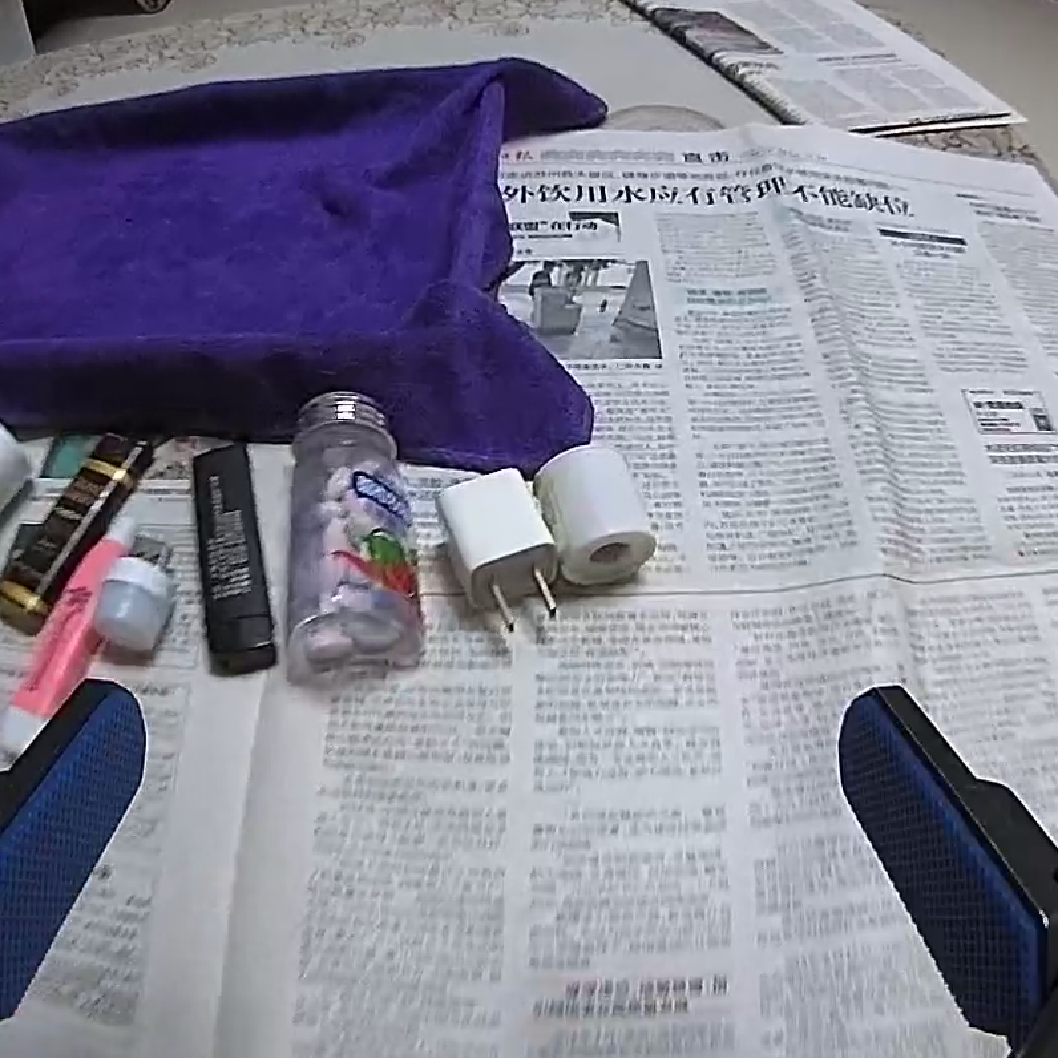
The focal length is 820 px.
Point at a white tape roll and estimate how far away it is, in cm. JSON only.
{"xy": [596, 512], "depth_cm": 22.9}
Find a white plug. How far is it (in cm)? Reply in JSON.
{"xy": [497, 540], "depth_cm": 22.6}
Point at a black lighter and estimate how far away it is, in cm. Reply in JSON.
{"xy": [234, 554], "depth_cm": 24.1}
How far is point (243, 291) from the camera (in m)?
0.330
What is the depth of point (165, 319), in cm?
32.4
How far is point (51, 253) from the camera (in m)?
0.365
